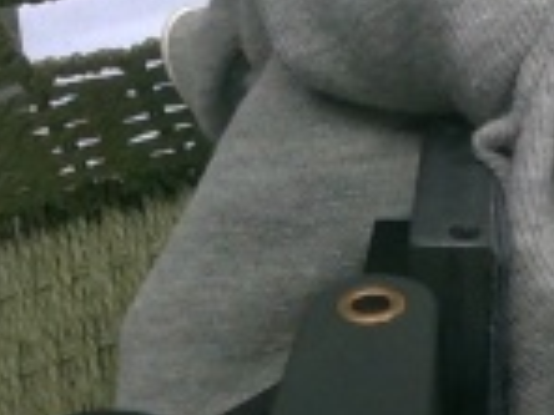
What depth would a depth sensor at the camera report for point column 364, row 196?
Answer:
About 9.8 cm
So how far away from us is point column 466, row 87 in this picture?
Answer:
About 8.7 cm
Which of point column 58, row 289 and point column 436, row 31 is at the greater distance from the camera?
Answer:
Point column 58, row 289
Depth to point column 35, row 394, please.
Answer:
About 28.5 cm
need distance point column 436, row 31 to point column 466, row 87
Answer:
About 0.7 cm
Let me know whether point column 129, row 207 is farther from the camera than 69 cm. True or false?
Answer:
False
